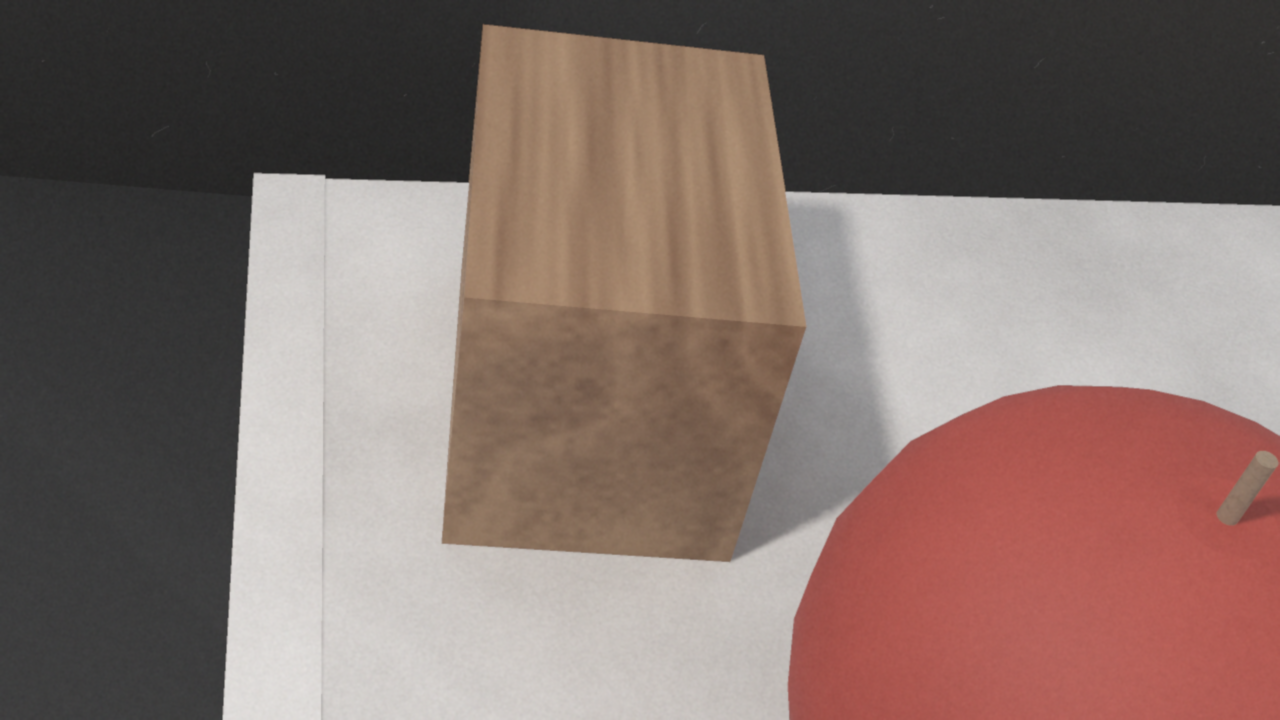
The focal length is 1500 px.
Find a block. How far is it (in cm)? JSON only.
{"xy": [618, 299], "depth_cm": 21.1}
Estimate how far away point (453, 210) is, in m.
0.305
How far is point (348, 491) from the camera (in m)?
0.251
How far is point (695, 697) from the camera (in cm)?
23.4
